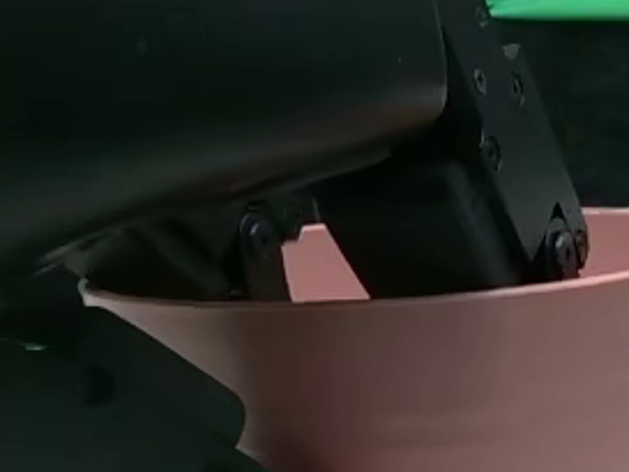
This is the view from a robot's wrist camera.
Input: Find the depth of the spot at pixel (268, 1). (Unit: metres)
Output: 0.073 metres.
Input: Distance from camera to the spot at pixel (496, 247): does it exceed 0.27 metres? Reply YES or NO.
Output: NO.
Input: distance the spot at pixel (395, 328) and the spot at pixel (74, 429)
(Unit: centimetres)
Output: 3.9 centimetres.
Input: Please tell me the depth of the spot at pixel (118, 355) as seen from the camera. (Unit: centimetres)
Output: 9.5 centimetres.
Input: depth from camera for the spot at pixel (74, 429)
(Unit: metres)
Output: 0.089 metres.
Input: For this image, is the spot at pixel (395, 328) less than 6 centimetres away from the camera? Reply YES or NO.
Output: NO.
